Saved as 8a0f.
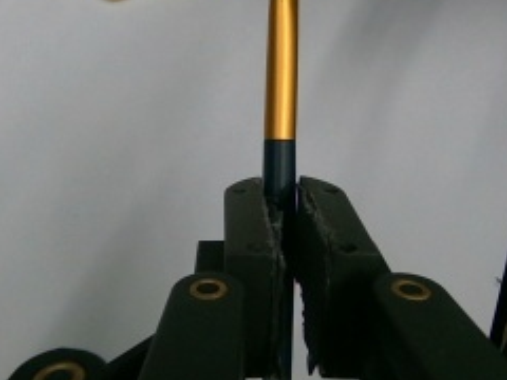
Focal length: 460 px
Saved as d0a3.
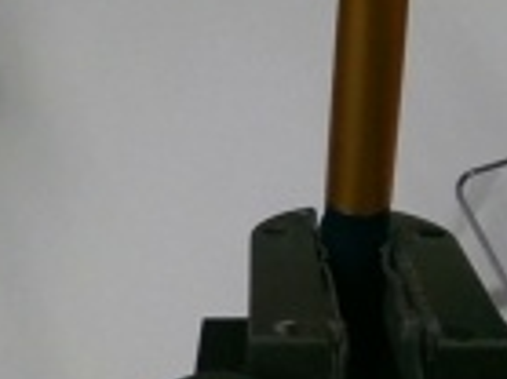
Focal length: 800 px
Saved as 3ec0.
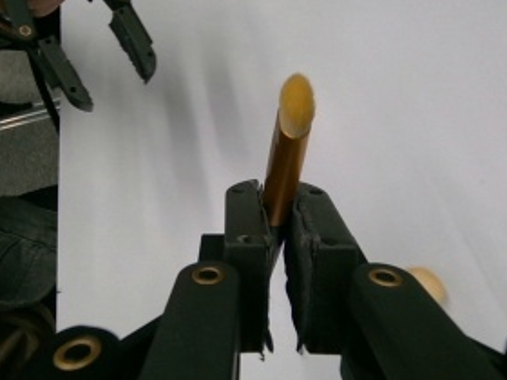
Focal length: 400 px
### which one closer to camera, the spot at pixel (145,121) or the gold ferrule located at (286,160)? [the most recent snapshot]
gold ferrule located at (286,160)

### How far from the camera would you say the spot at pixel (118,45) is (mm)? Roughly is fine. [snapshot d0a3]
393

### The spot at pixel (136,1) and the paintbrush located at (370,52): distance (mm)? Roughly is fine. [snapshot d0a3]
338

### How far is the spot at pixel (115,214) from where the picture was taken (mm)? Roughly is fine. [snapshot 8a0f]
192

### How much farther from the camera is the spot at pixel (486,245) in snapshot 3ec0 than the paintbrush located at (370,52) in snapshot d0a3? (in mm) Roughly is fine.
165

